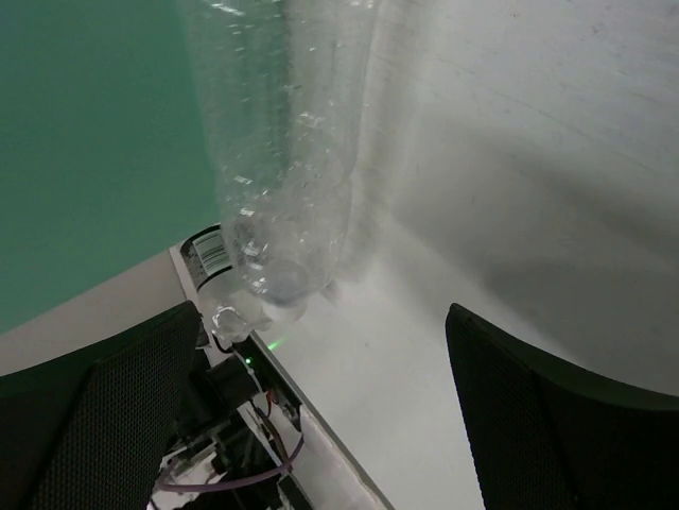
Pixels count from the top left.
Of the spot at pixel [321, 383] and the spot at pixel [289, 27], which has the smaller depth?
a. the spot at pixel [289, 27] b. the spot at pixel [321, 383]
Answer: a
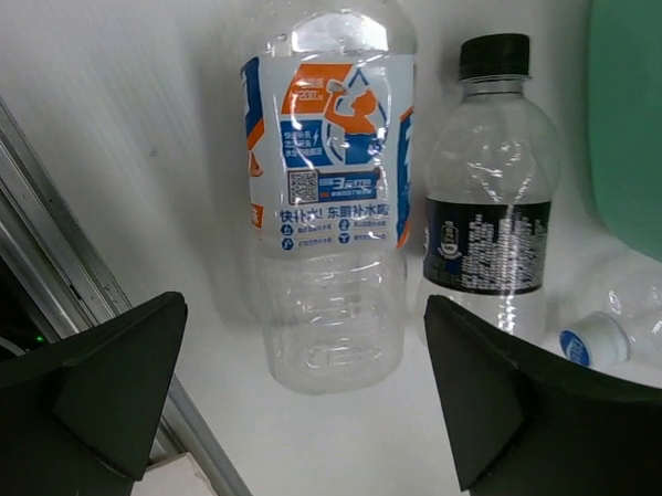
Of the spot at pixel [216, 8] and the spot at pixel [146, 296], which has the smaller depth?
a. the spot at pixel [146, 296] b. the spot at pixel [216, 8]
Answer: b
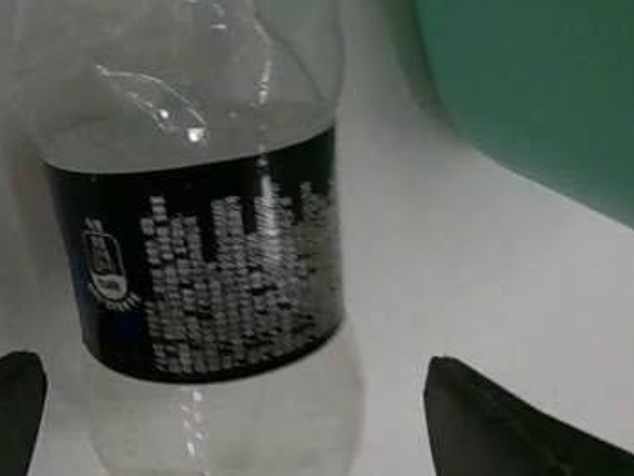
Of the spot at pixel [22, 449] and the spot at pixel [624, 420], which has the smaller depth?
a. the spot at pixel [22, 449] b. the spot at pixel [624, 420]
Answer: a
